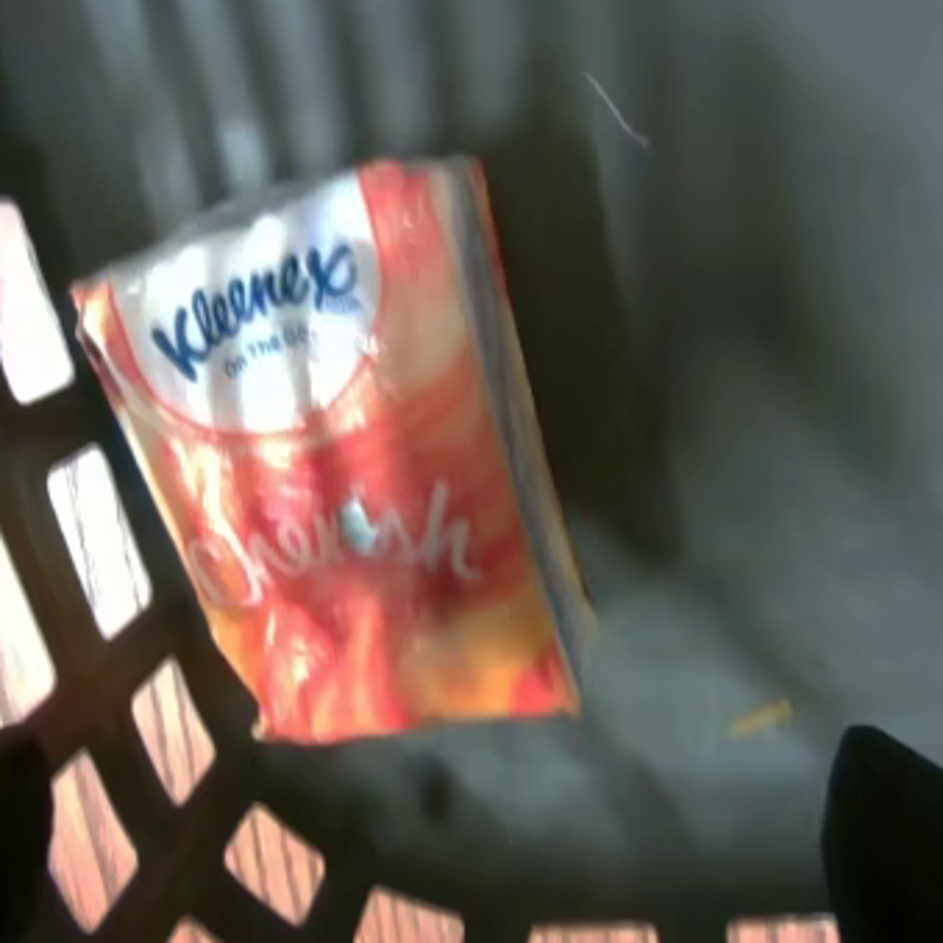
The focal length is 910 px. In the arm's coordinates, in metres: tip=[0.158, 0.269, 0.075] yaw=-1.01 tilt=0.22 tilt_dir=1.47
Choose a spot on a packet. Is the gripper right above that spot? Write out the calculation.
Packet: pixel (299, 335)
Going straight down, the gripper lands at: (453, 645)
Error right in the picture: about -0.020 m
Error up in the picture: about 0.041 m
Picture right, in the arm's axes = (cos(yaw), sin(yaw)) = (cos(-1.01), sin(-1.01)) = (0.532, -0.847)
Picture up, in the arm's axes = (-sin(yaw), cos(yaw)) = (0.847, 0.532)
Move = error right * picture right + error up * picture up = -0.020 * (0.532, -0.847) + 0.041 * (0.847, 0.532) = (0.024, 0.039) m
Target = tip + move = (0.158, 0.269) + (0.024, 0.039) = (0.182, 0.308) m
Distance to move = sqrt(0.024^2 + 0.039^2) = 0.046 m
Lined up (within 0.02 m)? 0.046 >= 0.02, so no
